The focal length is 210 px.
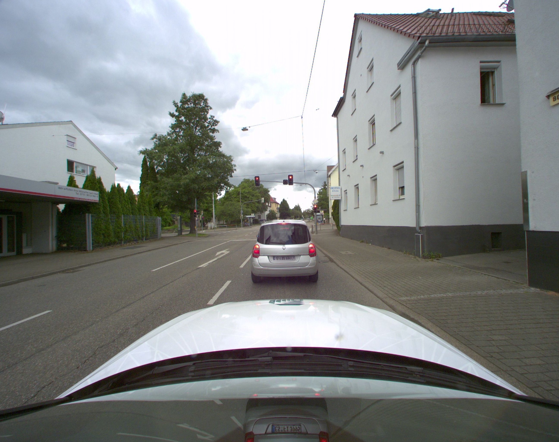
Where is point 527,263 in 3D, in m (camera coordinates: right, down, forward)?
(4.65, 0.81, 3.98)

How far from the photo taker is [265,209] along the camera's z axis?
7507 cm

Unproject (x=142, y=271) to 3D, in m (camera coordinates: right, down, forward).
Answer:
(-4.70, 1.69, 6.98)

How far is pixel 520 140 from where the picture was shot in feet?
13.2

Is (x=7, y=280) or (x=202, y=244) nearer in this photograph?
(x=7, y=280)

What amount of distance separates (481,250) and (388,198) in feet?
11.6

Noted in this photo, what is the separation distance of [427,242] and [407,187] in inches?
85.3

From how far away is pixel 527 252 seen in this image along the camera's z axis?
399 centimetres

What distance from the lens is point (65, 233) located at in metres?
12.6

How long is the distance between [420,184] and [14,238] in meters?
20.6

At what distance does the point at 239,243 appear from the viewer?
1423cm

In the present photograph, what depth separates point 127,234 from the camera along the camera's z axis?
15058mm

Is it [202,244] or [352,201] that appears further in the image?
[202,244]

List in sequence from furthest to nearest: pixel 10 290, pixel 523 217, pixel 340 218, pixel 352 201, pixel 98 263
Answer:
pixel 340 218
pixel 352 201
pixel 98 263
pixel 10 290
pixel 523 217

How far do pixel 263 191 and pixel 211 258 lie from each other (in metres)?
60.1

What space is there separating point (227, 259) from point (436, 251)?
7502mm

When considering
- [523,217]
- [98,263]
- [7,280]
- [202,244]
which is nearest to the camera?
[523,217]

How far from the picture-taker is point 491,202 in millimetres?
6997

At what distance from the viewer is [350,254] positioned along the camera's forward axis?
8.40 m

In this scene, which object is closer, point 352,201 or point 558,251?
point 558,251

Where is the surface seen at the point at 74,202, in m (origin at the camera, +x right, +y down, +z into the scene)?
(-11.95, -0.99, 11.95)

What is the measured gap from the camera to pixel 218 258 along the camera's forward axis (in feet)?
28.8

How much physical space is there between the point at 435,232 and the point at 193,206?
25923 millimetres
